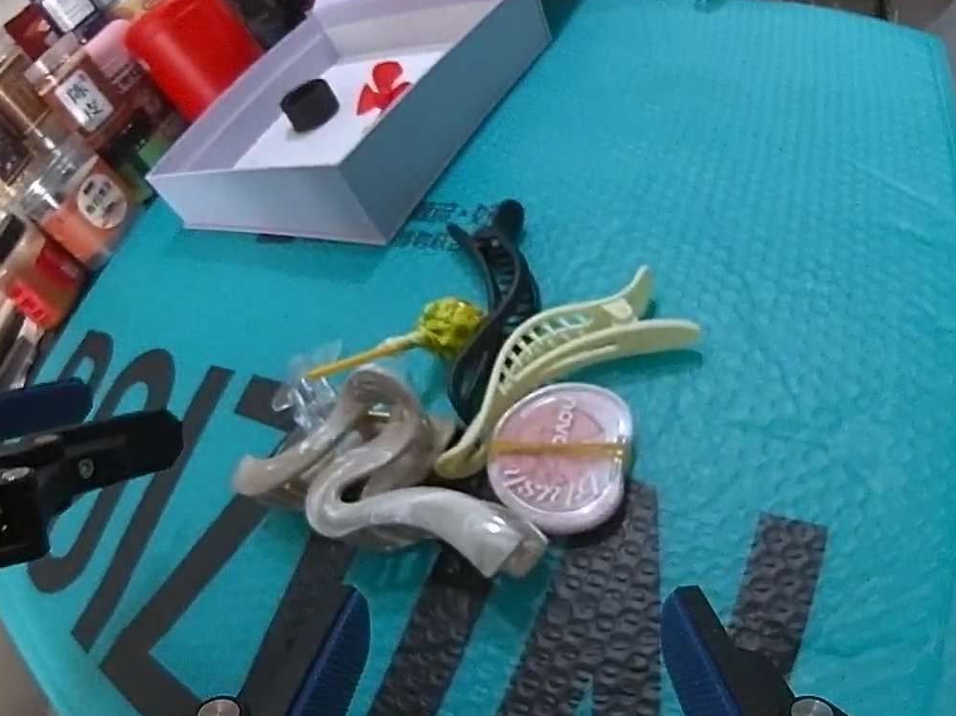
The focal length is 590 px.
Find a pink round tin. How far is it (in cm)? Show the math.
Position in the image: (562, 467)
Opposite edges: (549, 535), (568, 383)
Size in the image = √((568 - 549)² + (535 - 383)²) = 153 px
Physical size ≈ 5.5 cm
Distance from the camera = focal length × physical size / size in the image = 590 × 5.5 / 153 = 21.2 cm
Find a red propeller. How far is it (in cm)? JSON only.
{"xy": [381, 88], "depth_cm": 32.3}
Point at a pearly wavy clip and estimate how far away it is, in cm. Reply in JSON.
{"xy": [395, 501], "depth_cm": 18.2}
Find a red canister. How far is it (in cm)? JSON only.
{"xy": [190, 43], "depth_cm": 38.1}
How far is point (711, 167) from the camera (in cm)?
25.4
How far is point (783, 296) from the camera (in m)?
0.21
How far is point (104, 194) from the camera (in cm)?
38.6
